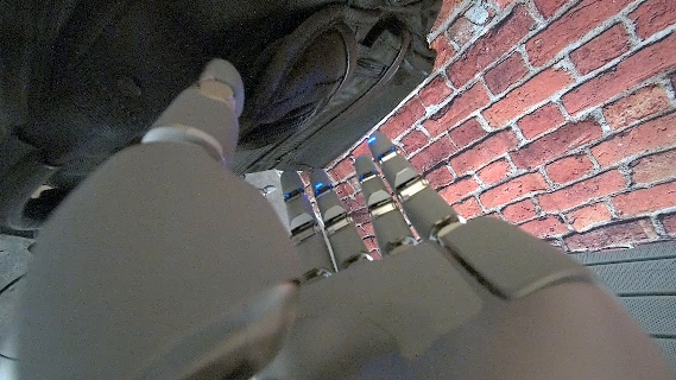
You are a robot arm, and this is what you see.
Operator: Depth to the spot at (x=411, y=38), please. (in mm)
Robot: 332 mm
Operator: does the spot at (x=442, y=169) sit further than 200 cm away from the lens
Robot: nope
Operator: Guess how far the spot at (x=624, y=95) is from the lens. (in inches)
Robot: 20.5 in
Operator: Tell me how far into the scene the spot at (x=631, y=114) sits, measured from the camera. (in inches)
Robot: 20.7 in
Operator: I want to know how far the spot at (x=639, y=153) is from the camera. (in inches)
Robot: 21.6 in
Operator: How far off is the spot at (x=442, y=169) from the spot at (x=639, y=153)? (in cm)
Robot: 42.4 cm
